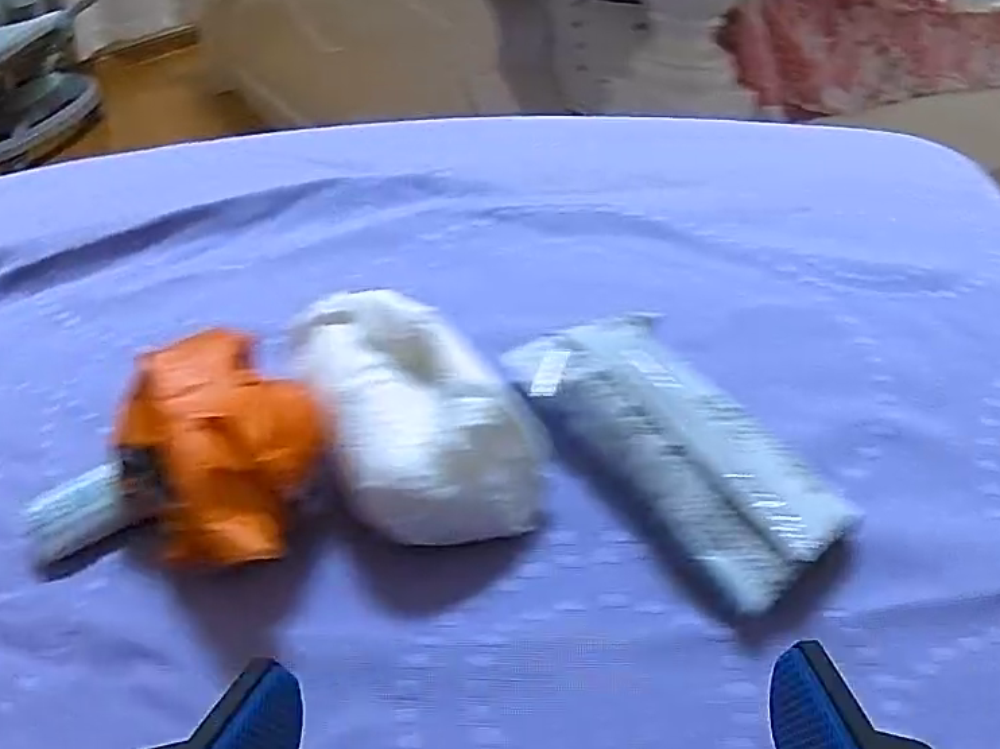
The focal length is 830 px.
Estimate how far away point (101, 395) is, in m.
0.228
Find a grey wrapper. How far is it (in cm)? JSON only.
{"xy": [675, 476], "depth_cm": 17.6}
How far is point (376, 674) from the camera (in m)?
0.162
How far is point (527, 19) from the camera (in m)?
0.833
